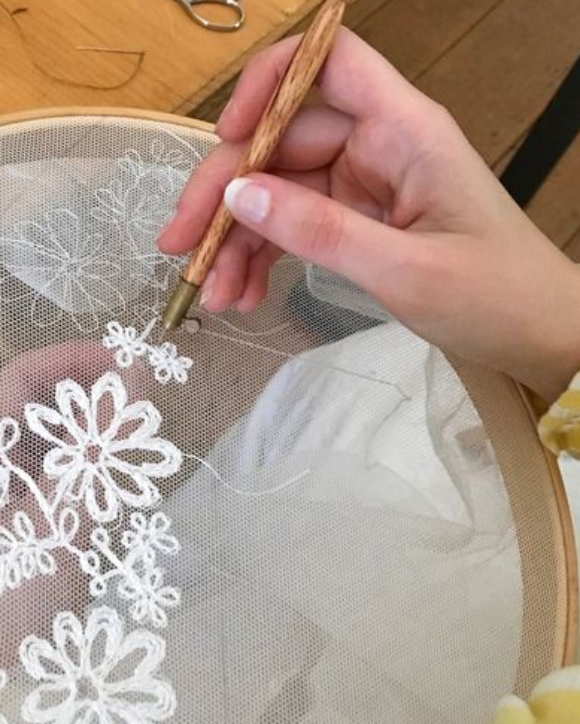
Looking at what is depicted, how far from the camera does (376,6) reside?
1.56m

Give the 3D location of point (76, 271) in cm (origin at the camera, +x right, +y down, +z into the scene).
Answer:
(-11, -4, 52)

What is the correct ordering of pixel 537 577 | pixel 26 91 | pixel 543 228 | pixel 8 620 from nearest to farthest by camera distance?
pixel 8 620 < pixel 537 577 < pixel 26 91 < pixel 543 228

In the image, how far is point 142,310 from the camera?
1.71 feet

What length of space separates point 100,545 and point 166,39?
0.38 m

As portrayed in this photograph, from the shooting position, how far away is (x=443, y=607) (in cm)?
50

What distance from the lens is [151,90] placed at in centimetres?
67

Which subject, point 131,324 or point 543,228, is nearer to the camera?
point 131,324

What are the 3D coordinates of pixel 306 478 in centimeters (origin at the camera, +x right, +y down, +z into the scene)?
(1, 6, 52)

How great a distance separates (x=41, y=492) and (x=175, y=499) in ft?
0.20

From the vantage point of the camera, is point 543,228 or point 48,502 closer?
point 48,502

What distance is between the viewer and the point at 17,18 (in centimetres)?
68

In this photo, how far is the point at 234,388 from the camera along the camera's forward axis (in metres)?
0.52

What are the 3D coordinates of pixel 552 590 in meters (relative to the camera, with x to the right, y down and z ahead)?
(0.12, 0.11, 0.51)

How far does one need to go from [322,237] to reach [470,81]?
118 cm

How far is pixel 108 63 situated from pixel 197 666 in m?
0.40

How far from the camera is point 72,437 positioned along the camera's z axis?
0.47 m

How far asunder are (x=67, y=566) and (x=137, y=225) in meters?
0.19

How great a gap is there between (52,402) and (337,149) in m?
0.20

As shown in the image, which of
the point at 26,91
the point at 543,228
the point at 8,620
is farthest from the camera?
the point at 543,228

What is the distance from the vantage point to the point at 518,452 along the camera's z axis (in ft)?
1.74

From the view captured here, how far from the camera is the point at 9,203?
519 millimetres

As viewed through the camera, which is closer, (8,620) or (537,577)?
(8,620)
